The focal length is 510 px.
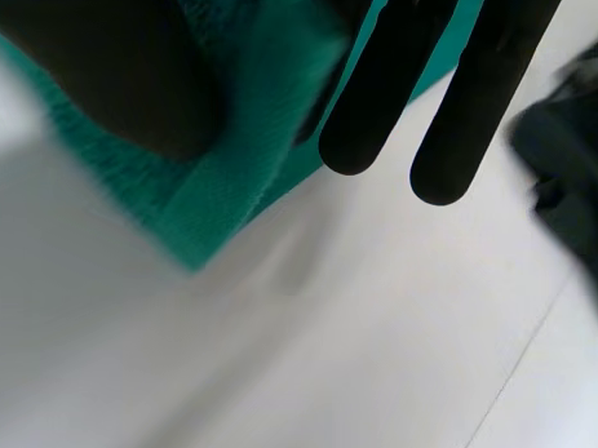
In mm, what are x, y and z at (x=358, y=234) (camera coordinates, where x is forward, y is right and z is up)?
(234, 27, -4)

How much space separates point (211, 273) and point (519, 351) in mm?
172

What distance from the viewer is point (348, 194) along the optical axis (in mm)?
236

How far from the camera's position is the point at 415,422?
22.5 centimetres

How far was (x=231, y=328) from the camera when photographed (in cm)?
19.2

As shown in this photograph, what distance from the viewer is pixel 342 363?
8.41 inches

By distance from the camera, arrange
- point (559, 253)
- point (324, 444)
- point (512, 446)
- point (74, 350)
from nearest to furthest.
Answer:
point (74, 350)
point (324, 444)
point (512, 446)
point (559, 253)

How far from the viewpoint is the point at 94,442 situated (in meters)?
0.161

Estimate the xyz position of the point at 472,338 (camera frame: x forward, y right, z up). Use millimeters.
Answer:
(254, 84, -56)

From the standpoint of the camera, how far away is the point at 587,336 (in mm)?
301

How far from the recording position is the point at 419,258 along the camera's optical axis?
0.817ft

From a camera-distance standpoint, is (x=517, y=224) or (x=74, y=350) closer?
(x=74, y=350)

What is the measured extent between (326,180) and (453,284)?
8.5 centimetres

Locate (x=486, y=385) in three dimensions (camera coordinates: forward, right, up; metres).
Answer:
(0.252, 0.090, -0.077)

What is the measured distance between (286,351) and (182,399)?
44 mm

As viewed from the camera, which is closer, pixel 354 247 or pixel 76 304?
pixel 76 304

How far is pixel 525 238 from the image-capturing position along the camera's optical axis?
29.4 cm

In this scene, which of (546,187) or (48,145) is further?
(546,187)

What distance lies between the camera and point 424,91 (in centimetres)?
28.0

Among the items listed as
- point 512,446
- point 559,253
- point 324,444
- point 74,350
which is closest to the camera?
point 74,350

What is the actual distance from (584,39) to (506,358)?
0.275 metres

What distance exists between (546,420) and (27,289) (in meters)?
0.250

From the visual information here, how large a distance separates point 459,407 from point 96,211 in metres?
0.180
